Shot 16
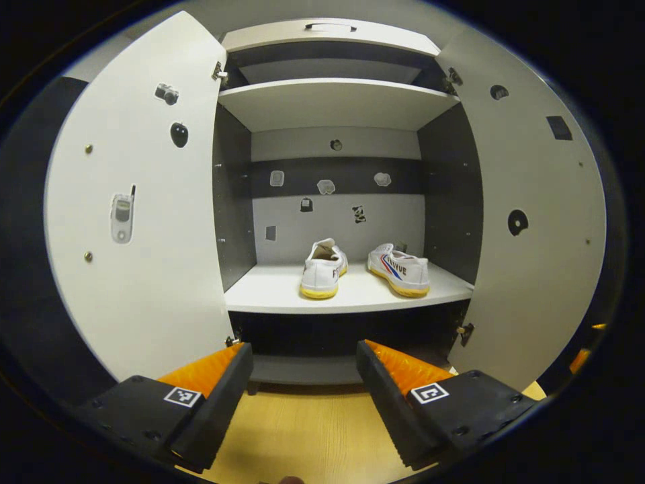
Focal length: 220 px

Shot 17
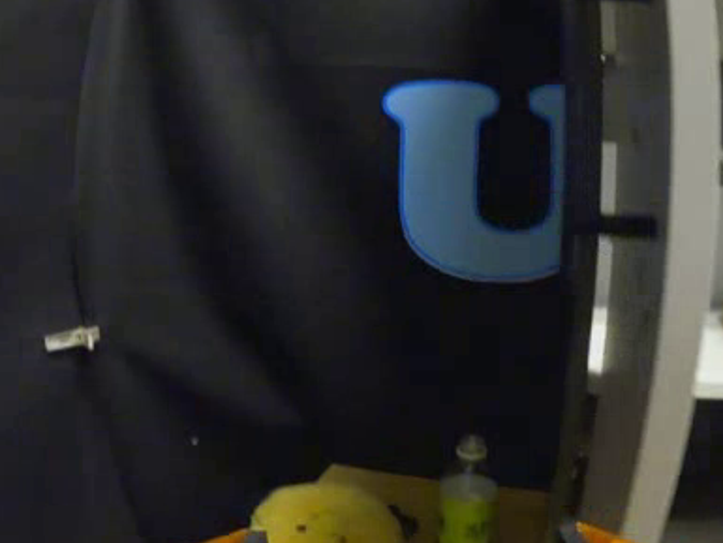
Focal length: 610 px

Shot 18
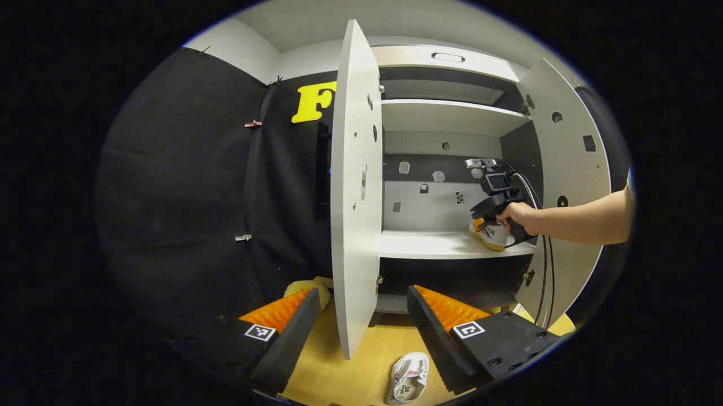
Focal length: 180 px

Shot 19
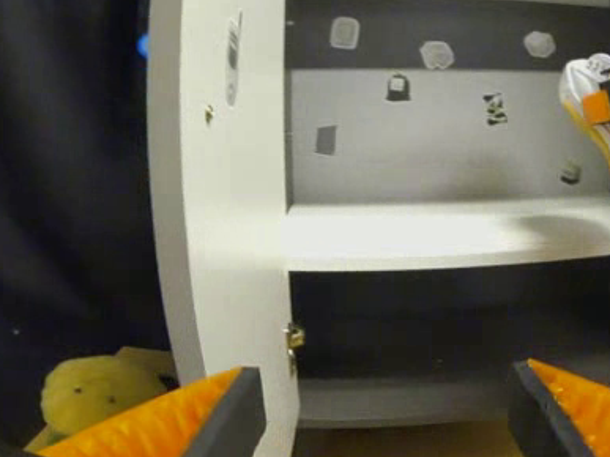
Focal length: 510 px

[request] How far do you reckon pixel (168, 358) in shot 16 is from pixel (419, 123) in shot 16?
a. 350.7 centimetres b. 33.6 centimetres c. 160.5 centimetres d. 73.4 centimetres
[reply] d. 73.4 centimetres
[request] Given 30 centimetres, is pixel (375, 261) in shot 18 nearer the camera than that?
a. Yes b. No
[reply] b. No
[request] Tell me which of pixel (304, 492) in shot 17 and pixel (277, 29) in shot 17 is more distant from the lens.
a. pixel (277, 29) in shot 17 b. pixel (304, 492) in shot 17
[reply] a. pixel (277, 29) in shot 17
